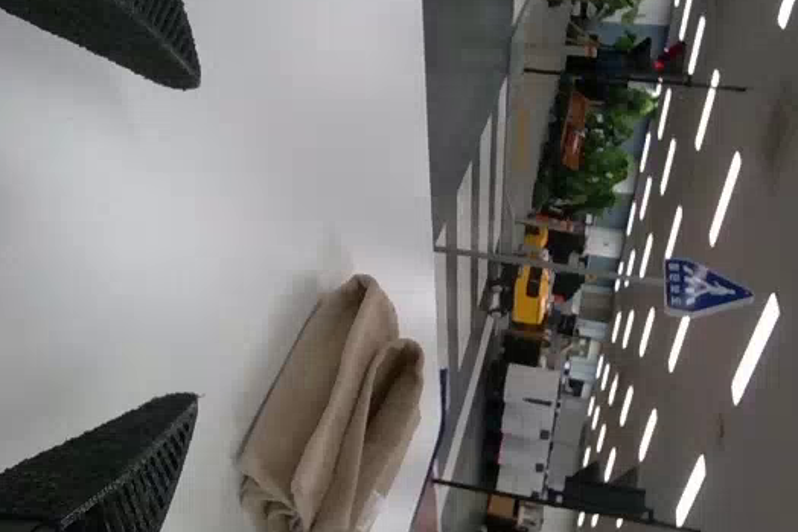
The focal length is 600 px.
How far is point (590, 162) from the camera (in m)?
10.849
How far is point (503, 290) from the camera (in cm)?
767.4
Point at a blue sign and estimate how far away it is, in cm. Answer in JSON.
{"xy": [702, 288], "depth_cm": 341.5}
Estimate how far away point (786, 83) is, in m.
5.437
